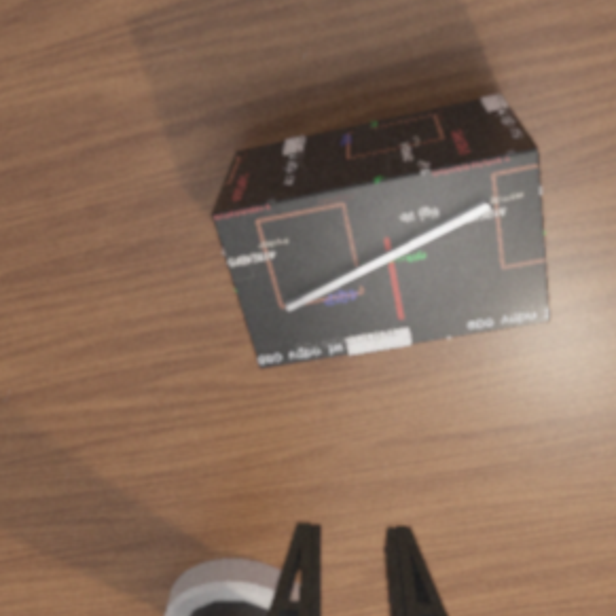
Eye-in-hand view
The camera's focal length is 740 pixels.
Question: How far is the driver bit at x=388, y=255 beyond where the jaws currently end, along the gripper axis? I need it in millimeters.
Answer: 140 millimeters

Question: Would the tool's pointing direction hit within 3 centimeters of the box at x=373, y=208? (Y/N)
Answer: Y

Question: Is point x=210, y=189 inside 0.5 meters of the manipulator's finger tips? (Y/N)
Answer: Y

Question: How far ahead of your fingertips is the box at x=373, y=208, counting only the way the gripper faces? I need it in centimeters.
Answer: 14.4 centimeters

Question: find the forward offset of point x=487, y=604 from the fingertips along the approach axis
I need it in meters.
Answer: 0.199 meters

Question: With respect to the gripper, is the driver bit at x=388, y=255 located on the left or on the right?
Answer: right

